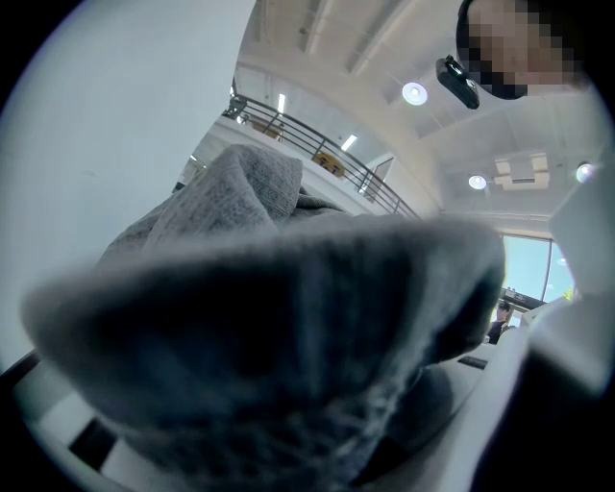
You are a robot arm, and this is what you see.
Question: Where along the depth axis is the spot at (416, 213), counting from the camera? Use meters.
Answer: 3.9

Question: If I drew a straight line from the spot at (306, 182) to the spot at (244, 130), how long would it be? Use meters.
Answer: 1.8

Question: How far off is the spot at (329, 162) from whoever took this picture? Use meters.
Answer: 3.4

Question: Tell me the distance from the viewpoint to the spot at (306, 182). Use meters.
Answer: 3.0

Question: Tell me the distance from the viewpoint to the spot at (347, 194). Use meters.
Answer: 3.1

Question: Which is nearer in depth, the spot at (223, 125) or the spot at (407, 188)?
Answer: spot at (223, 125)

